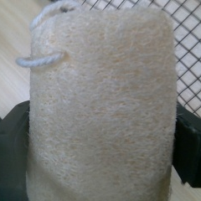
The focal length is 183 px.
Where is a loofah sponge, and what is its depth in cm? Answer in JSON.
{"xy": [103, 104], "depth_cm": 6.2}
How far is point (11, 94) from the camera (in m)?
0.291
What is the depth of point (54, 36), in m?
0.061
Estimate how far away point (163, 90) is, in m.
0.064
